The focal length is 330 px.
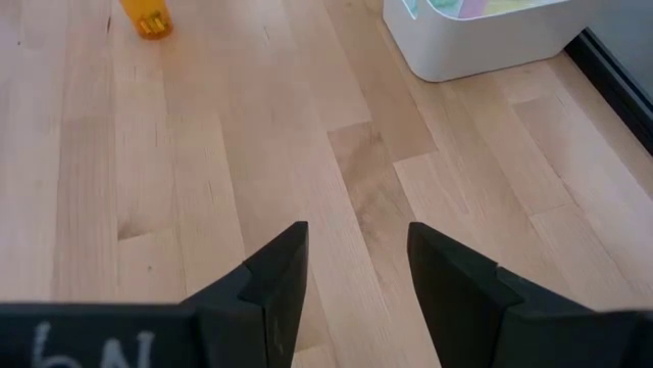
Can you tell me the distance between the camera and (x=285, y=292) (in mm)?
77

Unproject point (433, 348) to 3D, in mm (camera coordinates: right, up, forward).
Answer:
(75, -115, 232)

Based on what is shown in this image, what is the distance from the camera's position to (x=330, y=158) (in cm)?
29.9

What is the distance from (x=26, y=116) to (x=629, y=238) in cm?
55.0

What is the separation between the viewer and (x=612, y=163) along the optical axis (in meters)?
0.31

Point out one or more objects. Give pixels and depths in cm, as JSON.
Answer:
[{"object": "bottle", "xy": [150, 18], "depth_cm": 34.2}]

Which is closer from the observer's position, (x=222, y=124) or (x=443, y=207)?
(x=443, y=207)

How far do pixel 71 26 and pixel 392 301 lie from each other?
0.44 metres

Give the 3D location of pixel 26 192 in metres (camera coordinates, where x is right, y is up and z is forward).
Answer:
(-0.251, -0.007, 0.272)

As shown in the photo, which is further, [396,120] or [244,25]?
[244,25]

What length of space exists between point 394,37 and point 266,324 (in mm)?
364

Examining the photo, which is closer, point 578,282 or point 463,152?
point 578,282

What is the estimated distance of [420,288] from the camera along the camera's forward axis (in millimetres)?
93

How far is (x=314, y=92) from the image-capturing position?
0.33m

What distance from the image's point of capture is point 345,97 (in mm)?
333

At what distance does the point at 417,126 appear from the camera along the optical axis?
320 mm

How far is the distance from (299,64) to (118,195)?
0.21 m

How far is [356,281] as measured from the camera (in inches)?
9.87
